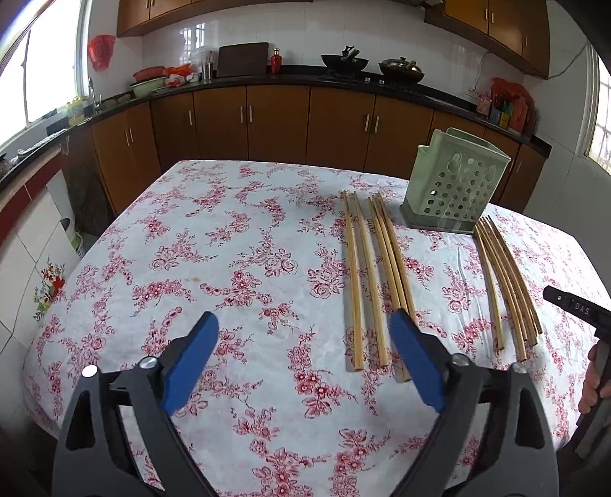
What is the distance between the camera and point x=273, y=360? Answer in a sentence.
Point x=273, y=360 has a depth from the camera of 0.169 metres.
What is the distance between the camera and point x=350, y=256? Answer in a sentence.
Point x=350, y=256 has a depth from the camera of 0.255 metres.
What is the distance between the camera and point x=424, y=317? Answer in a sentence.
Point x=424, y=317 has a depth from the camera of 0.203 metres.
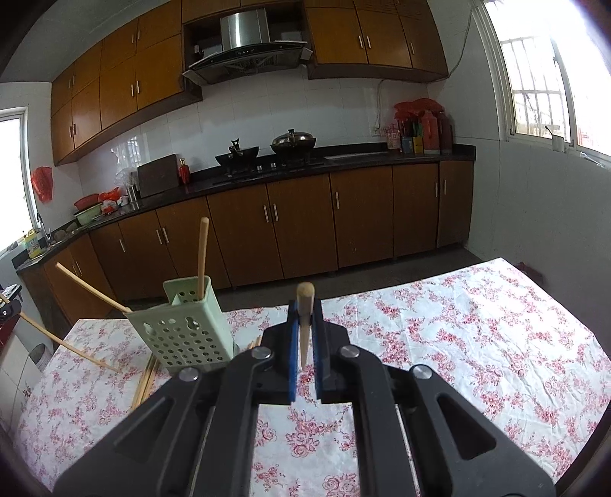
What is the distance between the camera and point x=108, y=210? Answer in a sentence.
Point x=108, y=210 has a depth from the camera of 1.561 metres.
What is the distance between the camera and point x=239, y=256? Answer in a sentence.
Point x=239, y=256 has a depth from the camera of 1.513 metres.
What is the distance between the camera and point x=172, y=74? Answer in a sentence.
Point x=172, y=74 has a depth from the camera of 1.098 metres.
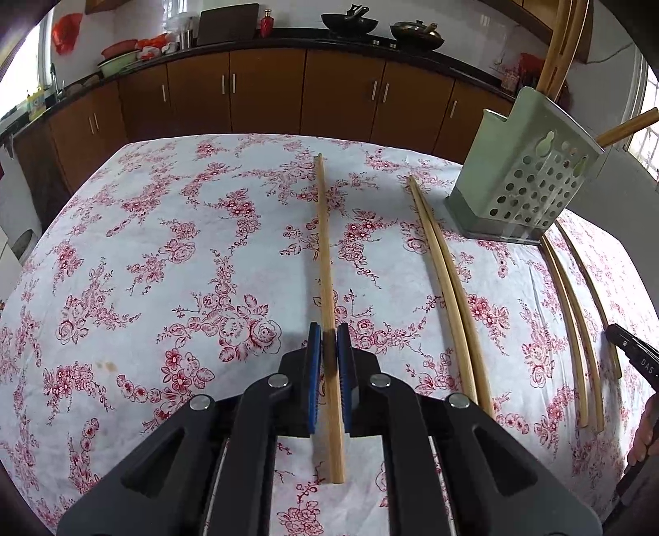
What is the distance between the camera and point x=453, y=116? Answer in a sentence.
Point x=453, y=116 has a depth from the camera of 1.080 metres.
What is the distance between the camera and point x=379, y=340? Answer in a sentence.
Point x=379, y=340 has a depth from the camera of 0.133 metres.
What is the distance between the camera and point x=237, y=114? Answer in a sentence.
Point x=237, y=114 has a depth from the camera of 1.107 metres.
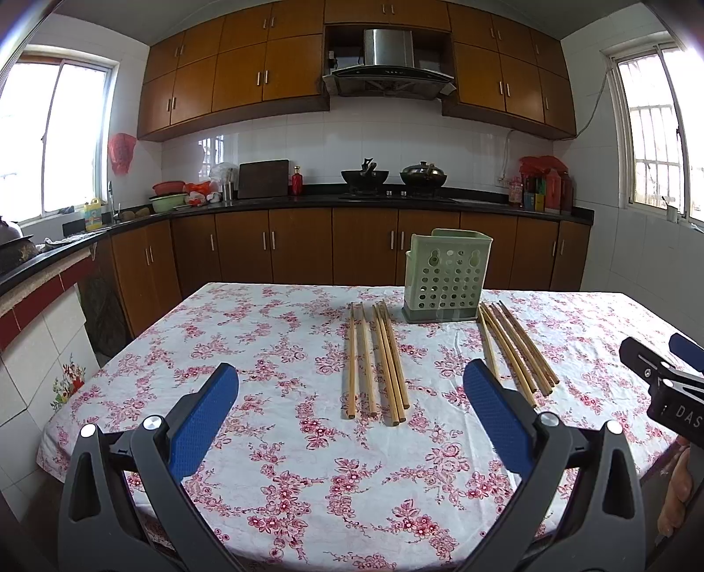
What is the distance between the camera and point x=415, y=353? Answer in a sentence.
Point x=415, y=353 has a depth from the camera of 0.349 metres.
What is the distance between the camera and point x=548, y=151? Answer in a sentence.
Point x=548, y=151 has a depth from the camera of 1.759 metres.
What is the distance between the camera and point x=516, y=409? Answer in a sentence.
Point x=516, y=409 has a depth from the camera of 0.069 metres.
